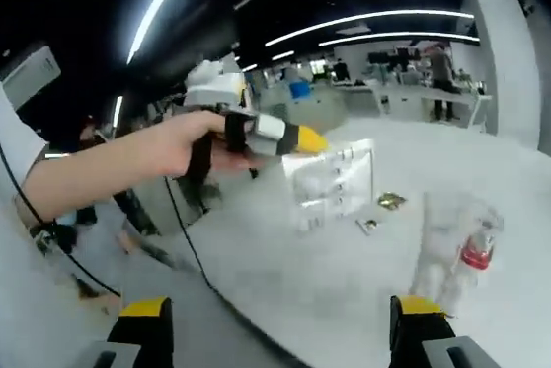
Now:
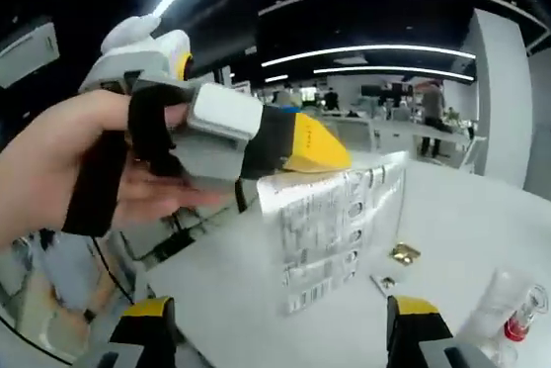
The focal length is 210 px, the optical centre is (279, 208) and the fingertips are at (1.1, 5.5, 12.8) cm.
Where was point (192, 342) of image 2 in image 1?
[215, 285]
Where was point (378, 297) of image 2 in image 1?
[362, 236]
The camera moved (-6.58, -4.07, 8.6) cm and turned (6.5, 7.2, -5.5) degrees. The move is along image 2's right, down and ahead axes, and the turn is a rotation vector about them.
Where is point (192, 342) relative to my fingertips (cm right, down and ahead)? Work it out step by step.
Same point in image 1: (215, 285)
Lens distortion: too large to triangulate
Depth ≈ 26.2 cm
Right of the camera ≈ -13.9 cm
Down from the camera ≈ 21.4 cm
From the fingertips = (right, down, depth) − fingertips = (-13.9, 21.4, 26.2) − (1.1, 5.5, 12.8) = (-15.0, 15.9, 13.4) cm
Between the fingers? no
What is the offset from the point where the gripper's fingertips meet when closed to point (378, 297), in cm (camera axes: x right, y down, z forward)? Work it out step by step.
Same point in image 1: (362, 236)
Lens distortion: too large to triangulate
Depth ≈ 30.5 cm
Right of the camera ≈ 16.9 cm
Down from the camera ≈ 15.1 cm
From the fingertips = (right, down, depth) − fingertips = (16.9, 15.1, 30.5) − (1.1, 5.5, 12.8) = (15.8, 9.6, 17.7) cm
Between the fingers? no
